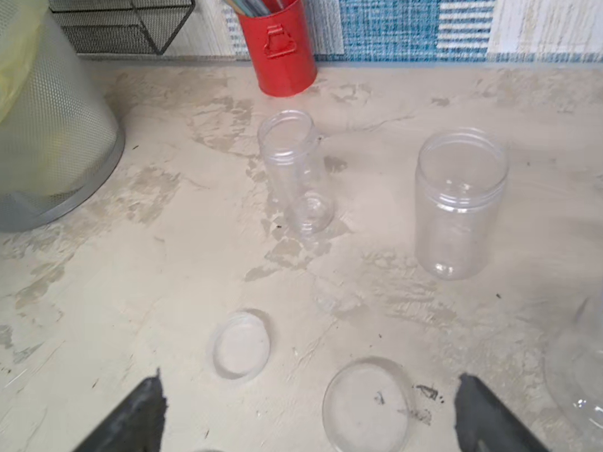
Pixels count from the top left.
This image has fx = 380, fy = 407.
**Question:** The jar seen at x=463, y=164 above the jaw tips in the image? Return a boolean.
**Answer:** True

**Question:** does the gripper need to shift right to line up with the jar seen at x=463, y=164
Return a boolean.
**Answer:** True

